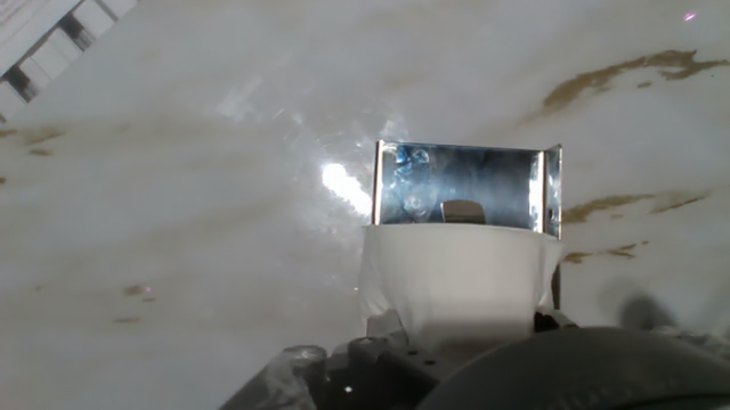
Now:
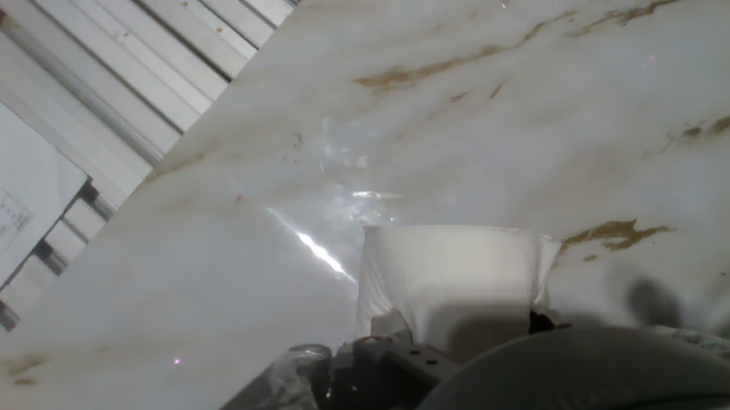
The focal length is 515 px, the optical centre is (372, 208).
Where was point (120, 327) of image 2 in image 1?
[144, 109]
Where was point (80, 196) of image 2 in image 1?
out of view
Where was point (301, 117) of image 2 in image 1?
out of view
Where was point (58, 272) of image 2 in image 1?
[84, 49]
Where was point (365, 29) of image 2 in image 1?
out of view
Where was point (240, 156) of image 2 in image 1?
out of view
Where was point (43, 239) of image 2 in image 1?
[71, 14]
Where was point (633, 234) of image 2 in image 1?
[691, 65]
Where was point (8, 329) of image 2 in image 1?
[26, 102]
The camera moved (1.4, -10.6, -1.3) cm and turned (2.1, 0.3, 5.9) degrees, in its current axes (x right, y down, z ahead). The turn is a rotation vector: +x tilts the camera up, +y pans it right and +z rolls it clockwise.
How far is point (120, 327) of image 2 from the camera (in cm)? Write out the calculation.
Match in image 1: (144, 109)
Lens distortion: small
Without the rotation = (144, 109) rotated by (-2.1, -0.3, -5.9) degrees = (134, 152)
Parallax in y = 152 - 327 = -175 px
Pixels from centre = 152 - 208 = -56 px
Depth = (focal length * move down - pixels from centre * move ahead) / parallax = (515 * (-10.6) - (-56) * (-1.3)) / (-175) = (-5459 - 72.8) / (-175) = -5531.8 / (-175) = 31.6 cm
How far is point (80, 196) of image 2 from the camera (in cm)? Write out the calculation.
Match in image 1: out of view, so can't triangulate
Depth: about 33.2 cm
